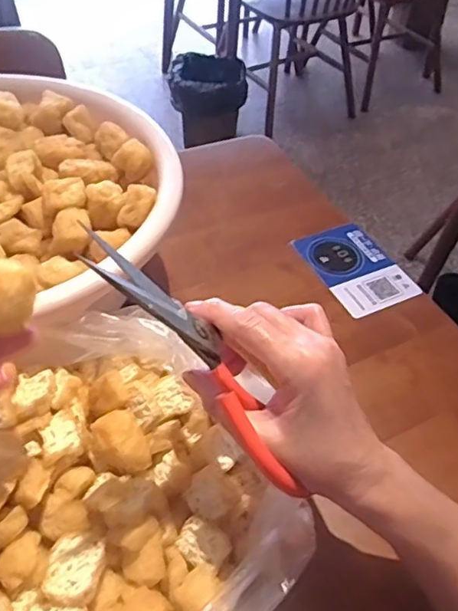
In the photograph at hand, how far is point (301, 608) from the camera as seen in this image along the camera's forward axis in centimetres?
38.3

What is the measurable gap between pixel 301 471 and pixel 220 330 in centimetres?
9.2

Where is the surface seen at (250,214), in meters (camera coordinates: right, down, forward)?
(0.025, -0.105, 0.656)

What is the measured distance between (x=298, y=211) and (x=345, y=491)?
41.3 cm

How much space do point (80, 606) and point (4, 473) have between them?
0.084 metres

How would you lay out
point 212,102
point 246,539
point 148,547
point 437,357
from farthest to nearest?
point 212,102 > point 437,357 > point 246,539 > point 148,547

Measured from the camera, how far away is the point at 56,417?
14.95 inches

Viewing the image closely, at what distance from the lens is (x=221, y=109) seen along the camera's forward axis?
2.134m

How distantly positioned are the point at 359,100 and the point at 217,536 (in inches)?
100.23

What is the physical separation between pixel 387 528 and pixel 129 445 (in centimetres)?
16.5

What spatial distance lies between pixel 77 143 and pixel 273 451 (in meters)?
0.357

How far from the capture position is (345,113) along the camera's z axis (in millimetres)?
2549

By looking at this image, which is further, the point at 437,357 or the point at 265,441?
the point at 437,357

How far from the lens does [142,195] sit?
0.465 metres

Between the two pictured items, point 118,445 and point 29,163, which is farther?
point 29,163

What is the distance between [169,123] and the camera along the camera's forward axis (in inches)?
92.10

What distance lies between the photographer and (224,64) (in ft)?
6.754

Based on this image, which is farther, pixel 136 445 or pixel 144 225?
pixel 144 225

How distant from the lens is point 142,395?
1.277 feet

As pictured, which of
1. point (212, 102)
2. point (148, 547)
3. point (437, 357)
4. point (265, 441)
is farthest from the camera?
point (212, 102)

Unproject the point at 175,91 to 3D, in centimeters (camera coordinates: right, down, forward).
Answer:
(-19.3, -77.9, 206.6)

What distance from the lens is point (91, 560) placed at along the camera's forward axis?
336mm

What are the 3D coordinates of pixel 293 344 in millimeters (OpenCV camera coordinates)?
(37, 22, 322)
